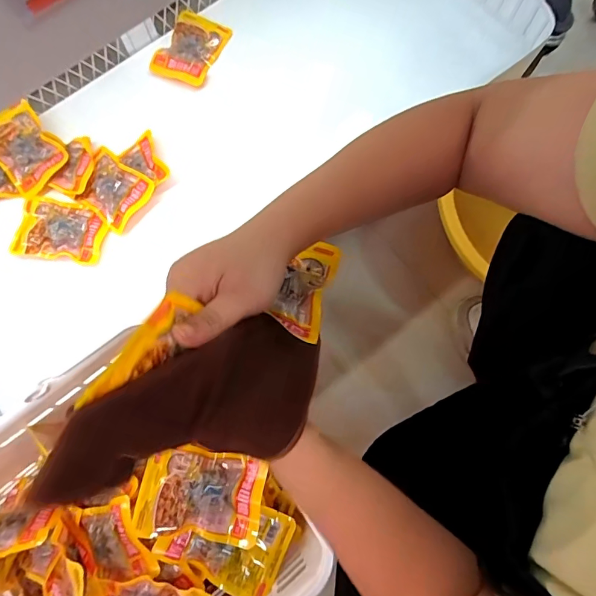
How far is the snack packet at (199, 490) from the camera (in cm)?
41.2
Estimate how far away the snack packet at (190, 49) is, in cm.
63.7
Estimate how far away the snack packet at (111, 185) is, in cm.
56.6
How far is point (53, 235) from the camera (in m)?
0.553
